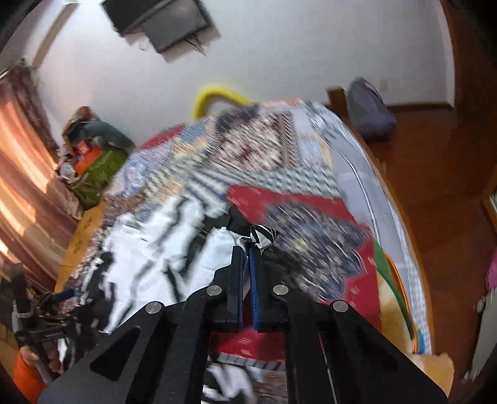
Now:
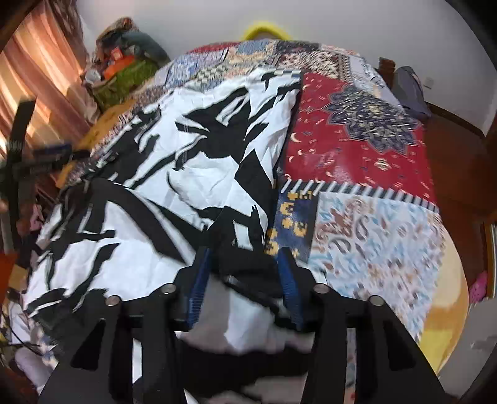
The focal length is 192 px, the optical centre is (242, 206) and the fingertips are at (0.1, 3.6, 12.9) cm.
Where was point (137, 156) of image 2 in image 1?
[107, 304]
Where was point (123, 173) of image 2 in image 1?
[101, 320]
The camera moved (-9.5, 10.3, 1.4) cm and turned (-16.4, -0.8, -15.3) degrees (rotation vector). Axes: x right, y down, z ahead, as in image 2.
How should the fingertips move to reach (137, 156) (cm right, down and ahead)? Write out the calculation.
Match in image 1: (107, 304)
Lens distortion: too large to triangulate
Estimated depth ≈ 24.6 cm
Right of the camera ≈ -15.5 cm
Down from the camera ≈ -7.4 cm
From the fingertips = (right, down, depth) − fingertips = (-15.5, -7.4, 24.6) − (0.1, 3.6, 12.9) = (-15.6, -11.0, 11.7) cm
If I closed now, would that point be between the fingertips? no
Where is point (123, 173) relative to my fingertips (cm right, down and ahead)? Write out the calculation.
Match in image 1: (101, 320)
Lens distortion: too large to triangulate
Estimated depth ≈ 23.5 cm
Right of the camera ≈ -17.3 cm
Down from the camera ≈ -4.8 cm
From the fingertips = (right, down, depth) − fingertips = (-17.3, -4.8, 23.5) − (0.1, 3.6, 12.9) = (-17.4, -8.4, 10.6) cm
If I closed now, would that point be between the fingertips? no
